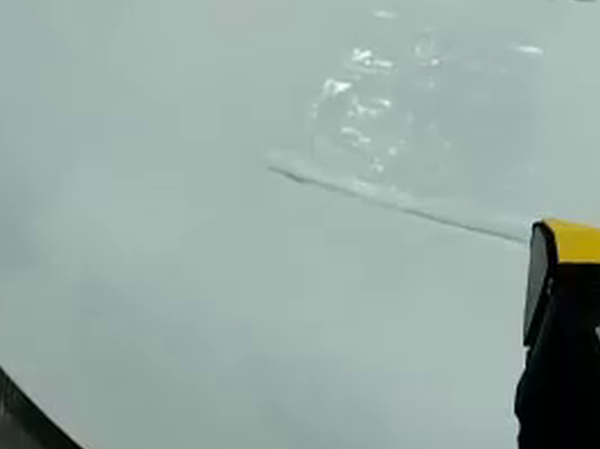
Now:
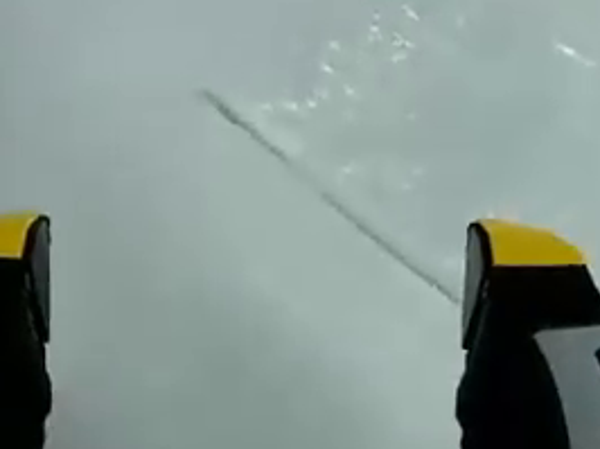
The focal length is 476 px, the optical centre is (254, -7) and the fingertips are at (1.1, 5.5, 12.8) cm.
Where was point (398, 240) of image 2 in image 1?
[459, 216]
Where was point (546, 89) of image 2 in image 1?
[523, 87]
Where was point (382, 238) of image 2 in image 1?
[448, 219]
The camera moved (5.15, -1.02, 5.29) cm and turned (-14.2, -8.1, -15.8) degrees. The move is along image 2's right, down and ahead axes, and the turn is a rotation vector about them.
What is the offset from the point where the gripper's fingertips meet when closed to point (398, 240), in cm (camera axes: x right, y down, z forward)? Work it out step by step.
Same point in image 1: (459, 216)
Lens distortion: too large to triangulate
Depth by eye ≈ 18.4 cm
Right of the camera ≈ 6.4 cm
Down from the camera ≈ 11.0 cm
From the fingertips = (right, down, depth) − fingertips = (6.4, 11.0, 18.4) − (1.1, 5.5, 12.8) = (5.3, 5.5, 5.6) cm
Would the fingertips close on that exact spot? no
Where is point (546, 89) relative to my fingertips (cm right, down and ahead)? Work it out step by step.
Same point in image 1: (523, 87)
Lens distortion: too large to triangulate
Depth by eye ≈ 26.5 cm
Right of the camera ≈ 19.2 cm
Down from the camera ≈ 6.3 cm
From the fingertips = (right, down, depth) − fingertips = (19.2, 6.3, 26.5) − (1.1, 5.5, 12.8) = (18.1, 0.8, 13.7) cm
Would the fingertips close on that exact spot? no
